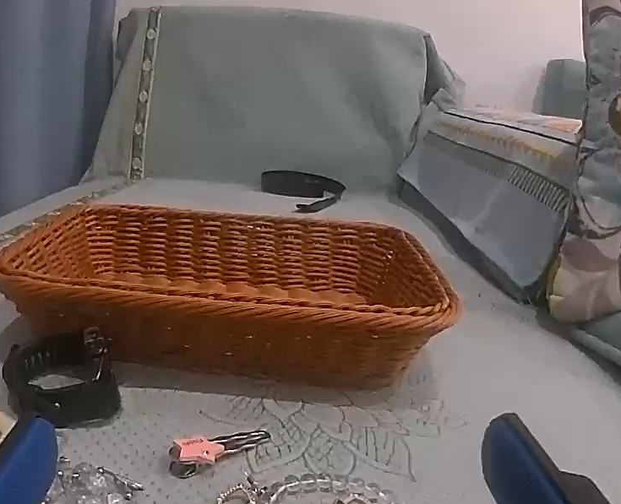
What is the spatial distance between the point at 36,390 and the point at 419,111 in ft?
3.805

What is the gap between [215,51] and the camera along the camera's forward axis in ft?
3.917

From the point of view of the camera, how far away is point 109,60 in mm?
1310

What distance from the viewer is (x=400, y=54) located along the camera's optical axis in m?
1.230

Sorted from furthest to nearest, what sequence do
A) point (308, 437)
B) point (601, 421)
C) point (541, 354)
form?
point (541, 354), point (601, 421), point (308, 437)

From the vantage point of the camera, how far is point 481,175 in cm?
79.6

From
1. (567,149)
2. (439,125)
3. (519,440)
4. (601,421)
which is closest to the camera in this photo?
(519,440)

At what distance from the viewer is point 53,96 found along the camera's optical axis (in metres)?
1.029

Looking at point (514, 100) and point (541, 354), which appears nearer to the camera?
point (541, 354)

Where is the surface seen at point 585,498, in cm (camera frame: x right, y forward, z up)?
(4.8, 7.3, -4.1)

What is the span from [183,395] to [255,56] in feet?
3.527

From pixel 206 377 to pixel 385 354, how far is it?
107 millimetres

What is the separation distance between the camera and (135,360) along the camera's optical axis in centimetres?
30.4

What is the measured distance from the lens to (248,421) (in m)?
0.264

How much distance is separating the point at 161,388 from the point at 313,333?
3.71 inches

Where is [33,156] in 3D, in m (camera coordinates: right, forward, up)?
(-0.544, 0.917, 0.196)

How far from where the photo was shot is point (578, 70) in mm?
1240

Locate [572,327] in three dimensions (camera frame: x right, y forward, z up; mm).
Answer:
(253, 452, -69)

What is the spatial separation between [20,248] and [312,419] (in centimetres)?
21.9

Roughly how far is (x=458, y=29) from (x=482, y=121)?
0.598 metres

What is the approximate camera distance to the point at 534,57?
4.488 ft

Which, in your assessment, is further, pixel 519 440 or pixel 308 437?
pixel 308 437

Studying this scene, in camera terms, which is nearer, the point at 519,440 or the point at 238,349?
the point at 519,440
